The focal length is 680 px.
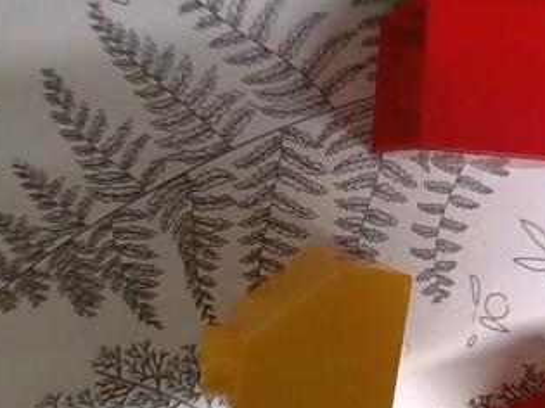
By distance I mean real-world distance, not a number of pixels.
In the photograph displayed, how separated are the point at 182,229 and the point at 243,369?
4.0 cm

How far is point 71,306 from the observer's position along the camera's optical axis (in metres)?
0.147

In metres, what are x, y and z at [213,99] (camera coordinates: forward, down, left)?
(0.150, -0.024, 0.013)

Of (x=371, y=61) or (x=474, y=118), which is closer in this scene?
(x=474, y=118)

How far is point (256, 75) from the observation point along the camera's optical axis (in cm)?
15.1

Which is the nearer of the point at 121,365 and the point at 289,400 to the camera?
the point at 289,400

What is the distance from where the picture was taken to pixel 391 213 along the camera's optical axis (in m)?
0.157

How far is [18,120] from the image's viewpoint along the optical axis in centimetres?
14.4

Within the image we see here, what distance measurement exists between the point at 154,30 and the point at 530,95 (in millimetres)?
80

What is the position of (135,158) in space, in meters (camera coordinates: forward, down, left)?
(0.148, -0.010, 0.030)

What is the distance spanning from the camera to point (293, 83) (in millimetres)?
152

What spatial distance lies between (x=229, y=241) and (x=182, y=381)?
32 millimetres

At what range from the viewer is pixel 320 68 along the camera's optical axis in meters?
0.153

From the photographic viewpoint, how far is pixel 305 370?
123 mm

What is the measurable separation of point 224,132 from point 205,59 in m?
0.017

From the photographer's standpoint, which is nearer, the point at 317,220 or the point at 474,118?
the point at 474,118

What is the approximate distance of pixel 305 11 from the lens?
15.2cm
